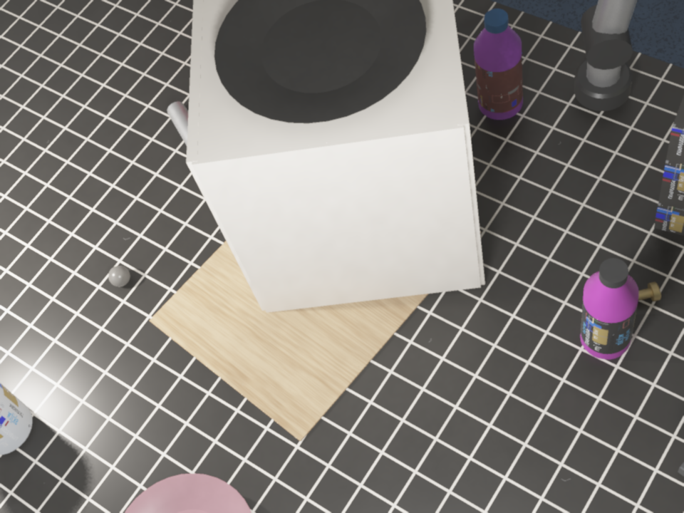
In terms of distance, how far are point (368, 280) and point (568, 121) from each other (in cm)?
37.3

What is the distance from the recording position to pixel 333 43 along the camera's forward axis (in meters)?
1.075

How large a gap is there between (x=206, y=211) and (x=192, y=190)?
44 mm

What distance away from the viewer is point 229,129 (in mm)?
1045

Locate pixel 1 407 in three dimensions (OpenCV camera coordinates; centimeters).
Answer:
(-40.4, 17.9, 121.1)

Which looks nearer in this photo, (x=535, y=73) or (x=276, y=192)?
(x=276, y=192)

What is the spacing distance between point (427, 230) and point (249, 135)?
24.4 centimetres

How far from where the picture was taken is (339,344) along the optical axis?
4.167 feet

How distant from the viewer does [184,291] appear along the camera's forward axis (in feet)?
4.419

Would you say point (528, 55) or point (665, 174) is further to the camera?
point (528, 55)

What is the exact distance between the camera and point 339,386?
1.241 meters

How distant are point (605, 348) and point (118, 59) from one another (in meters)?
0.872

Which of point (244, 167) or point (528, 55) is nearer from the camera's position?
point (244, 167)

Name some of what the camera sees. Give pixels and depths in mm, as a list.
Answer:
- plate (317, 55): 1070 mm

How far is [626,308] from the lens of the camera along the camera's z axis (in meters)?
1.104

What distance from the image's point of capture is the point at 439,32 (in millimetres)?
1063

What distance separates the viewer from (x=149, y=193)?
1443 millimetres

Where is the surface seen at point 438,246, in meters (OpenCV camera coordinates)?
(0.112, -0.012, 1.187)
